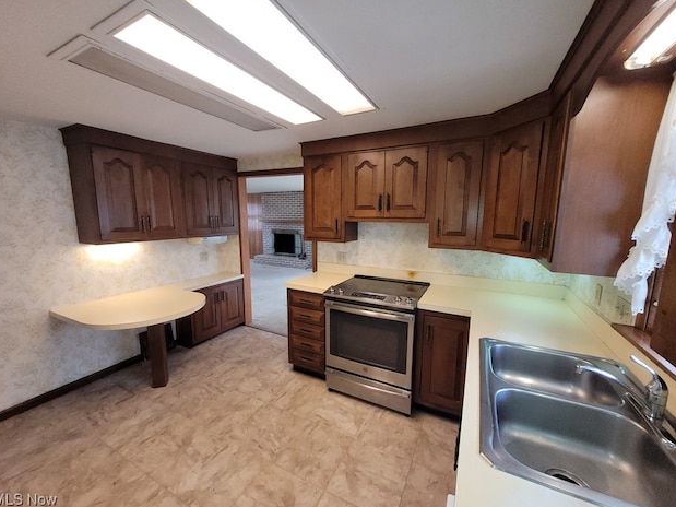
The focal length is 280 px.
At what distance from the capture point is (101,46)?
1.14 m

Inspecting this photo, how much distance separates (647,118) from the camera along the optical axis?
113 centimetres

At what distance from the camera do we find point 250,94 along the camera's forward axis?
1630mm

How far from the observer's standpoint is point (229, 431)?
6.87ft

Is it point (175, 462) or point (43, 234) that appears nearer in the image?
point (175, 462)

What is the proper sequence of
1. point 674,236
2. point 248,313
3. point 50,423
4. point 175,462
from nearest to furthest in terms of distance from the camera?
point 674,236, point 175,462, point 50,423, point 248,313

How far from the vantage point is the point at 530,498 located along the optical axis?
689 millimetres

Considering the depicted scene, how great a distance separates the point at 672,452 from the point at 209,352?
3549 millimetres

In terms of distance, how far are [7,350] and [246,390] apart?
189 centimetres

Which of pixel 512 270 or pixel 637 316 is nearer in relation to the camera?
pixel 637 316

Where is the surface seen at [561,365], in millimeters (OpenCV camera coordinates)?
(1116, 558, 1375)

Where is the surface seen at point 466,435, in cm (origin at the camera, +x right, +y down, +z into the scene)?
(41, 58, 88)

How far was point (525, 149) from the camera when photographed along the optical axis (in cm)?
170

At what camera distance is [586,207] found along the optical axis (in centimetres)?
125

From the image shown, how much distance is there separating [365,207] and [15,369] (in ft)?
10.5

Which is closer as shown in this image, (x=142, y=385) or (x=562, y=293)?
(x=562, y=293)

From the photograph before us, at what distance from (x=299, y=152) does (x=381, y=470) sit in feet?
9.82

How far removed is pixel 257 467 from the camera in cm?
180

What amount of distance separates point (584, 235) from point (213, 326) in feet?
12.1

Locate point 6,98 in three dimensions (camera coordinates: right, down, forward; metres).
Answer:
(-2.03, -0.95, 1.68)

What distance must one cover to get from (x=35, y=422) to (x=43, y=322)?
0.77 metres

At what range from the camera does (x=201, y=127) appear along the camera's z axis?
7.37 ft

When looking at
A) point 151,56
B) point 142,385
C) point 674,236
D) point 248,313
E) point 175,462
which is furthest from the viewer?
point 248,313
